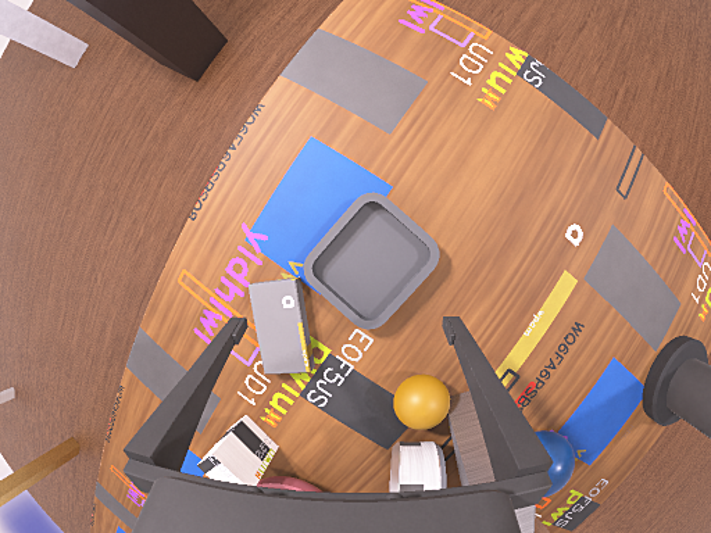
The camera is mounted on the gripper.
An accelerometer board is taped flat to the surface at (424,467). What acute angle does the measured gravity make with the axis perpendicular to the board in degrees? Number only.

72

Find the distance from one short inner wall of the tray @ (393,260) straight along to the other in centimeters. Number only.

6.5

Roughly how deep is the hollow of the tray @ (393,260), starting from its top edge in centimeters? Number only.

1.0

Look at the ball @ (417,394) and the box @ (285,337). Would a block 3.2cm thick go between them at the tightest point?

yes

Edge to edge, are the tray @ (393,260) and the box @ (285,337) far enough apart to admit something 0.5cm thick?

yes

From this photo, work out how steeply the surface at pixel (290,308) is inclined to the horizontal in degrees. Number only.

1

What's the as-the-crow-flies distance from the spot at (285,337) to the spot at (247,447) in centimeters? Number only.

9.7

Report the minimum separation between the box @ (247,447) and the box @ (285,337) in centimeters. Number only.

5.4

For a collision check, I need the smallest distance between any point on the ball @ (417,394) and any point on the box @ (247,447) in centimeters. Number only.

11.2

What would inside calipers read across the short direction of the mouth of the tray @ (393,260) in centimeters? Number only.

5.7

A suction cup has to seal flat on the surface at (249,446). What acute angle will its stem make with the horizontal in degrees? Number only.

0

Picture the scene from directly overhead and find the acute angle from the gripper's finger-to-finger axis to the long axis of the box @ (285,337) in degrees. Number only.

83

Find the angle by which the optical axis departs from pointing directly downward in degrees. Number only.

8

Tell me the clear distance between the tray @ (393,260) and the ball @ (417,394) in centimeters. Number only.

4.2

